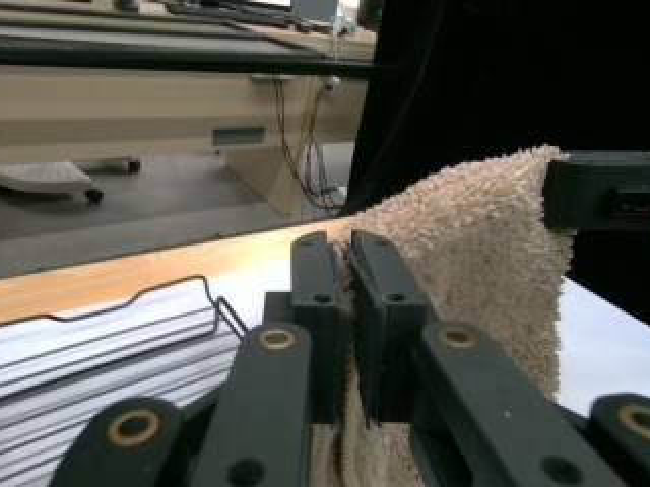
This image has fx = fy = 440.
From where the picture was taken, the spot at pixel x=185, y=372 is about 36.5 cm away.
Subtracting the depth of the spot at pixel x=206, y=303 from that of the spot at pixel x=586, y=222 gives -27.4 cm.
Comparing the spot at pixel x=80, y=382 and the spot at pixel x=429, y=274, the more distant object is the spot at pixel x=80, y=382.
